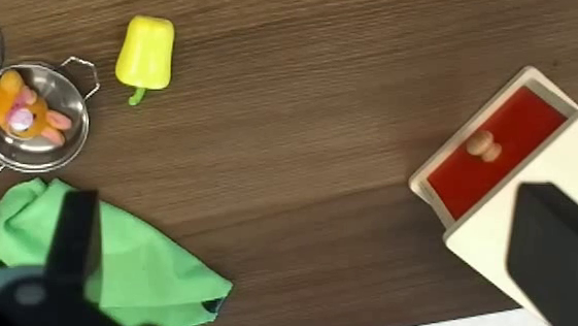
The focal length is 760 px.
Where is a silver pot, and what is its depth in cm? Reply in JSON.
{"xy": [23, 154], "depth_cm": 68.3}
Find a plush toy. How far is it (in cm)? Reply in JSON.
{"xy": [13, 110], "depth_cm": 63.3}
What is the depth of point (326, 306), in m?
0.745
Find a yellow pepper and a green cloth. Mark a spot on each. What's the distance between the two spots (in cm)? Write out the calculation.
Yellow pepper: at (146, 45), depth ≈ 59.5 cm
Green cloth: at (151, 286), depth ≈ 71.1 cm
Offset across the image ≈ 21.3 cm
Depth offset = 71.1 − 59.5 = 11.6 cm
Total distance = √(offset across the image² + depth offset²) = √(21.3² + 11.6²) = 24.3 cm
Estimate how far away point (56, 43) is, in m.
0.653
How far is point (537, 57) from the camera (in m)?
0.638
